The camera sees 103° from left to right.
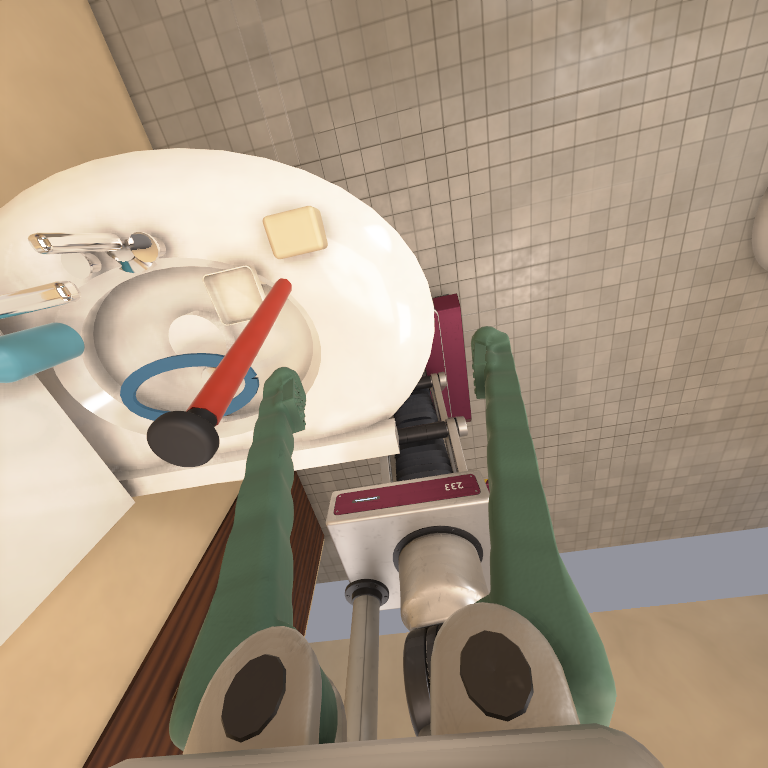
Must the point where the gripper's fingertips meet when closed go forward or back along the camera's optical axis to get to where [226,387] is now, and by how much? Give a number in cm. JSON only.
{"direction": "forward", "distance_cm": 3.3}

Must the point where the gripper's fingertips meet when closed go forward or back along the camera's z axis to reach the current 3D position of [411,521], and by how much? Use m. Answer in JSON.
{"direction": "forward", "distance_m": 0.355}

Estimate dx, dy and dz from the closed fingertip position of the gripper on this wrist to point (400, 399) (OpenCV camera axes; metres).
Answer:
(0.035, 0.043, 0.479)

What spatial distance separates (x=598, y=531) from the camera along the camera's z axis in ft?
6.875

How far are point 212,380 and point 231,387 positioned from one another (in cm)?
1.2

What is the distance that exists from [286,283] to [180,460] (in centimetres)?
24.9

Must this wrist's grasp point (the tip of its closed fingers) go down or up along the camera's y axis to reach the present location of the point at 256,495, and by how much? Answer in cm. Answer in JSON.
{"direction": "down", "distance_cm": 4.2}

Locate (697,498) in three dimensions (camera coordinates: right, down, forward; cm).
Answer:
(202.8, 74.1, 195.5)

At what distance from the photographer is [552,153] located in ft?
3.817

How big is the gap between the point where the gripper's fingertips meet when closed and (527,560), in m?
0.128

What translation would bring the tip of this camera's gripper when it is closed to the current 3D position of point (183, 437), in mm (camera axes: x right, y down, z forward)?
(-109, 39, -9)

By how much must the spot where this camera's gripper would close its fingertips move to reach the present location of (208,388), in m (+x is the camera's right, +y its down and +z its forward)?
(-0.116, 0.013, 0.025)

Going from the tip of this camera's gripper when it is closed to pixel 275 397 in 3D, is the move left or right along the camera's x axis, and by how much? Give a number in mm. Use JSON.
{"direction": "left", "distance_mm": 52}

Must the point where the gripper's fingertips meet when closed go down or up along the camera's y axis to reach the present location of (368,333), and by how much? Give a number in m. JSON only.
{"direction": "up", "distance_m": 0.082}

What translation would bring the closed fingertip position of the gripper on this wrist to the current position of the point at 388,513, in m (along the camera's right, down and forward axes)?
(0.007, 0.235, 0.352)

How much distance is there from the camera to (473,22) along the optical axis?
3.309ft

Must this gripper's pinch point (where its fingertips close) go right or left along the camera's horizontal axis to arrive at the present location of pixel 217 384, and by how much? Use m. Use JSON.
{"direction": "left", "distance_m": 0.112}

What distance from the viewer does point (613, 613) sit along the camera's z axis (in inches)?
98.33

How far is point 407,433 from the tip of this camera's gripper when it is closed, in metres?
0.631
